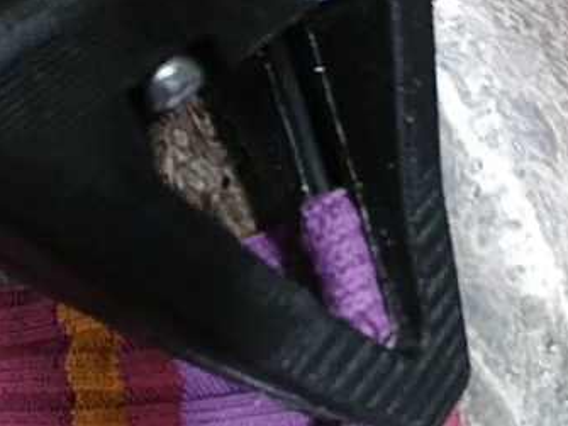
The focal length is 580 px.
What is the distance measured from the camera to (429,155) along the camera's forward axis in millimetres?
72

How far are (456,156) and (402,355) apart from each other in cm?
4.6

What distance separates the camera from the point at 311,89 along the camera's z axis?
8.0 cm

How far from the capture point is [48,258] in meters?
0.043

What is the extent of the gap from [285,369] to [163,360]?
0.043 metres

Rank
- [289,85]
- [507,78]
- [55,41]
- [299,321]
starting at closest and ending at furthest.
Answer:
[55,41] < [299,321] < [289,85] < [507,78]

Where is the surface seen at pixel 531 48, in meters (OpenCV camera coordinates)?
(0.049, -0.034, 0.107)

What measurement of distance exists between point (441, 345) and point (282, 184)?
34 millimetres

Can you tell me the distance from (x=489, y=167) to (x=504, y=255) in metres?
0.017

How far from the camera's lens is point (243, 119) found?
0.093 meters

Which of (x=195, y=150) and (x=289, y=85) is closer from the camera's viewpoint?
(x=289, y=85)

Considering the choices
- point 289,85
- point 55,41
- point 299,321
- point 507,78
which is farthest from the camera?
point 507,78

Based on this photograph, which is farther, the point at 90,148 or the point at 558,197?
the point at 558,197

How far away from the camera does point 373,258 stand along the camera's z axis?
8.1 centimetres

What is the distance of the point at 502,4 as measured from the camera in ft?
0.358

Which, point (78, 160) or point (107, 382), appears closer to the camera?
point (78, 160)

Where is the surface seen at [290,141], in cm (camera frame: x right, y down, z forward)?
(0.1, -1.0, 8.5)

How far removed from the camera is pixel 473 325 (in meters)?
0.099

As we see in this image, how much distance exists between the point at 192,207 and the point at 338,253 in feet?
0.124

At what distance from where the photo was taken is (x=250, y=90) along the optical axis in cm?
9.0

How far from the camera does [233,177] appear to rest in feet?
0.356

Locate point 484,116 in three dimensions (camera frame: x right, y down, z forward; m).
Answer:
(0.038, -0.019, 0.105)

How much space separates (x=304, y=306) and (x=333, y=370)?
0.40 inches
